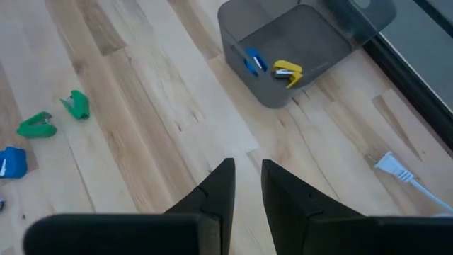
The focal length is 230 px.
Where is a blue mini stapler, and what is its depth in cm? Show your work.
Location: (13, 156)
Edge pixels: (13, 147), (13, 178)
Size in the image = 178 - 147 = 31 px
Actual size ≈ 3.8 cm
Distance from the camera = focal length · actual size / size in the image = 230 · 3.8 / 31 = 28.2 cm
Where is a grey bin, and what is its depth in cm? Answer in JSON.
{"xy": [306, 32], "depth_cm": 36.5}
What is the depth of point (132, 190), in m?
0.291
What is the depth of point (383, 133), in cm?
32.1
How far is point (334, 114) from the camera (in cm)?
32.8
